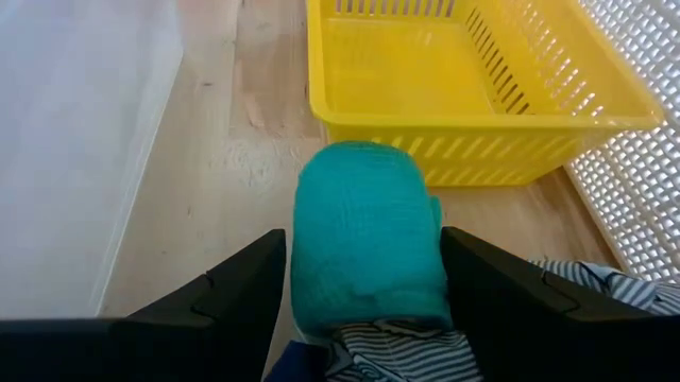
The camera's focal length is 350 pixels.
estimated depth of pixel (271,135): 167mm.
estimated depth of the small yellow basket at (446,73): 202mm.
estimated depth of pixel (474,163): 136mm.
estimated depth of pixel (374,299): 86mm.
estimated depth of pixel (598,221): 147mm.
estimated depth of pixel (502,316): 75mm.
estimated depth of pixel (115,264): 128mm.
